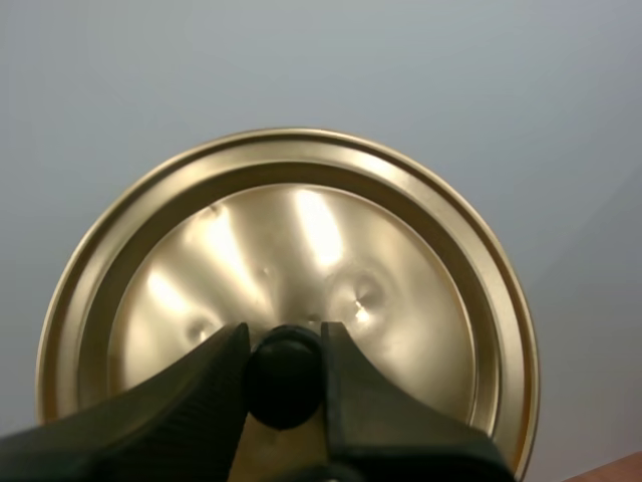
**What is the depth value of the spot at (206, 366)?
A. 17 cm
B. 9 cm
C. 5 cm**
B. 9 cm

**What is the distance between the camera and the spot at (344, 66)?
A. 38 cm
B. 26 cm
C. 57 cm**
A. 38 cm

**Along the viewing direction, how far away is the spot at (462, 161)?
A. 71 cm
B. 41 cm
C. 24 cm
D. 14 cm**
B. 41 cm

**Would you say the spot at (604, 146) lies more than 60 cm from where the camera is?
A. Yes
B. No**
B. No

**What's the depth to the spot at (324, 103)?
A. 12 cm
B. 70 cm
C. 21 cm
D. 39 cm**
D. 39 cm

**Need depth of the spot at (291, 39) from the camera.
A. 19 cm
B. 70 cm
C. 37 cm**
C. 37 cm

**Where along the depth axis is the spot at (529, 92), counting from the camera?
A. 184 cm
B. 41 cm
C. 87 cm**
B. 41 cm

